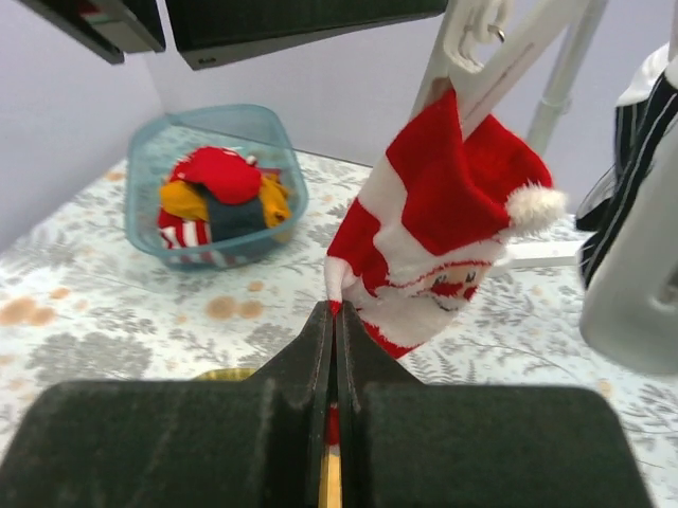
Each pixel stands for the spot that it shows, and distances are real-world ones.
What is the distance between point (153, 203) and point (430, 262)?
62.3 cm

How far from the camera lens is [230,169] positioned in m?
0.58

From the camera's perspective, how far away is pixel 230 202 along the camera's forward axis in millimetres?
562

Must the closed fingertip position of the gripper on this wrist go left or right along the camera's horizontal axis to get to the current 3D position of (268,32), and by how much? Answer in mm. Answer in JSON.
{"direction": "left", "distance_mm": 18}

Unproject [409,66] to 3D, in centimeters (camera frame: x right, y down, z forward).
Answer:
(10.7, -29.4, 63.1)

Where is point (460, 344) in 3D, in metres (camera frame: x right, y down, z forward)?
(0.147, 0.104, 0.504)

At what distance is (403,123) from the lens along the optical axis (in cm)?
70.0

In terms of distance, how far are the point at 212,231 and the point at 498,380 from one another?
0.40 m

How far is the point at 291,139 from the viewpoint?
2.697ft

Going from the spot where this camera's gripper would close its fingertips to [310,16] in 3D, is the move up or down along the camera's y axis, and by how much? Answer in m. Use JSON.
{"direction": "up", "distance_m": 0.084}

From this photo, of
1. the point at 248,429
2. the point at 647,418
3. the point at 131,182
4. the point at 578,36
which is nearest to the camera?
the point at 248,429

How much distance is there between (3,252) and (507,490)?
0.81 m

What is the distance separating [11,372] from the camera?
19.47 inches

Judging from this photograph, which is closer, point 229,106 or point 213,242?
point 213,242

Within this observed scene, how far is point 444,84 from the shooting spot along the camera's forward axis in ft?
0.36

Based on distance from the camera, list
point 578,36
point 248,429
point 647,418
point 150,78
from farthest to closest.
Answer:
1. point 150,78
2. point 647,418
3. point 578,36
4. point 248,429

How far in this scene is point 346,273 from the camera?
0.14 metres

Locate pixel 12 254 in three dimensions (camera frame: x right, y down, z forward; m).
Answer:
(-0.501, -0.006, 0.629)

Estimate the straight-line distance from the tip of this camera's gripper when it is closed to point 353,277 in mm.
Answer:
19

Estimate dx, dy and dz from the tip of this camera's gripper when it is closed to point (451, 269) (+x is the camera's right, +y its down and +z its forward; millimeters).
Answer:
(38, -16, -13)

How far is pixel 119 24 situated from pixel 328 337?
0.09 meters

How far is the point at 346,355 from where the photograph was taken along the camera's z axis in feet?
0.31

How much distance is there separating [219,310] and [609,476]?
550 millimetres

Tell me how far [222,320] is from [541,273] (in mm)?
438

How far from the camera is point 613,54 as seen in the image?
51.4 cm

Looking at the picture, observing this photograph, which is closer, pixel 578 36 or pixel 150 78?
pixel 578 36
